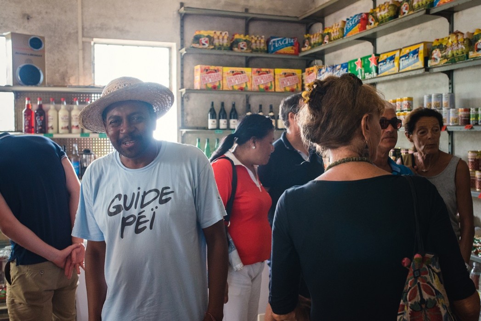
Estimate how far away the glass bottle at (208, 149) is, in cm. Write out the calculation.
Edge pixels: (206, 138), (209, 157)
Physical size ≈ 25.8 cm
Apparent size = √((209 - 206)² + (157 - 138)²) = 19 px
Focal length ≈ 420 px
Depth = focal length × physical size / apparent size = 420 × 25.8 / 19 = 570.3 cm
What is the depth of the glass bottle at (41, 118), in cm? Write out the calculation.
Edge pixels: (40, 97), (40, 133)
Physical size ≈ 36.7 cm
Apparent size = 133 - 97 = 36 px
Depth = focal length × physical size / apparent size = 420 × 36.7 / 36 = 428.2 cm
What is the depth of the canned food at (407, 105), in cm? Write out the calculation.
Edge pixels: (407, 97), (407, 111)
Physical size ≈ 13.0 cm
Apparent size = 111 - 97 = 14 px
Depth = focal length × physical size / apparent size = 420 × 13.0 / 14 = 390.0 cm
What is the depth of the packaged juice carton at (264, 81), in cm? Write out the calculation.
Edge pixels: (262, 68), (262, 91)
Physical size ≈ 29.9 cm
Apparent size = 91 - 68 = 23 px
Depth = focal length × physical size / apparent size = 420 × 29.9 / 23 = 546.0 cm
